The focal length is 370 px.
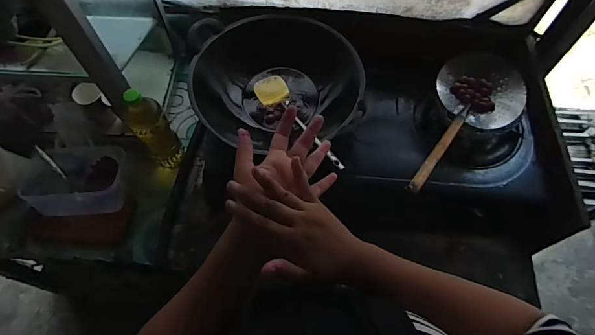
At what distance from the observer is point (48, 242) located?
818 mm

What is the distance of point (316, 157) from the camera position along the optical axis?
0.476 meters

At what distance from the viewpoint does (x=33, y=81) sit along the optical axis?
2.939 feet

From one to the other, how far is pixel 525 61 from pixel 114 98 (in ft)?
2.976

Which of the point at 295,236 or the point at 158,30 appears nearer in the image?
the point at 295,236

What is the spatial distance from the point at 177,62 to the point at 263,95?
0.315 metres

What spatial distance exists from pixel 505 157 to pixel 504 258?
20.9cm

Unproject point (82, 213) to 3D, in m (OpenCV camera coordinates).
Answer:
(-0.474, 0.101, 0.814)

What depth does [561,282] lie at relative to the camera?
1.454 m

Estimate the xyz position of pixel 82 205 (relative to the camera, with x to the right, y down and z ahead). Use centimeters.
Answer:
(-47.0, 8.2, 80.7)

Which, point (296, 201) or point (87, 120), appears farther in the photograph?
point (87, 120)

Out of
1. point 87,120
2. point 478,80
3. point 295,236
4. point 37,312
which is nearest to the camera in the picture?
point 295,236

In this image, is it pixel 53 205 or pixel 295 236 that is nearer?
pixel 295 236

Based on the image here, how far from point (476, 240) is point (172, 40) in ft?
2.857

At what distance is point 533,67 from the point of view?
0.839 meters

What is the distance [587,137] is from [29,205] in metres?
2.272

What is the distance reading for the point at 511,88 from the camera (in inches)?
30.10

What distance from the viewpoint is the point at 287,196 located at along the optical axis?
40.4 centimetres

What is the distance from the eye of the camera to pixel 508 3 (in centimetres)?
82.8

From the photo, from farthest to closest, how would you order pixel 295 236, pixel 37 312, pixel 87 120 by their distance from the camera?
pixel 37 312 → pixel 87 120 → pixel 295 236

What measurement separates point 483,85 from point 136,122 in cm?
71.1

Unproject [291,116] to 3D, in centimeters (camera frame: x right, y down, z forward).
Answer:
(-0.8, -6.4, 46.0)

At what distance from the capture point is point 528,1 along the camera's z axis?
0.815 meters
